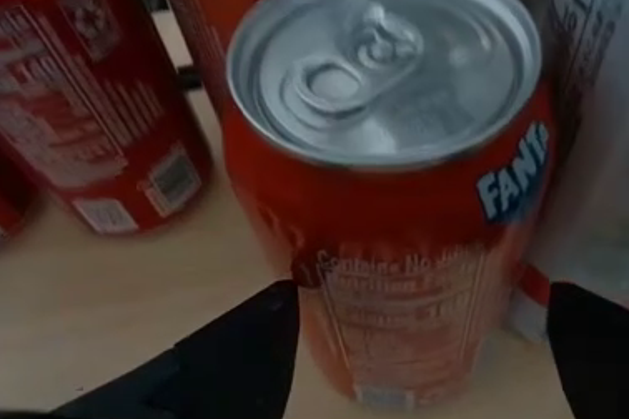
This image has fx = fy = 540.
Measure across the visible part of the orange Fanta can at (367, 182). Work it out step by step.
Physical span ≈ 5.3 cm
Edge pixels: (243, 182), (548, 182)
Span in the image = 548 − 243 = 305 px
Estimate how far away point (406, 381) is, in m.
0.14
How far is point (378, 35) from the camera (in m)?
0.09
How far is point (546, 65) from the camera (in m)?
0.11
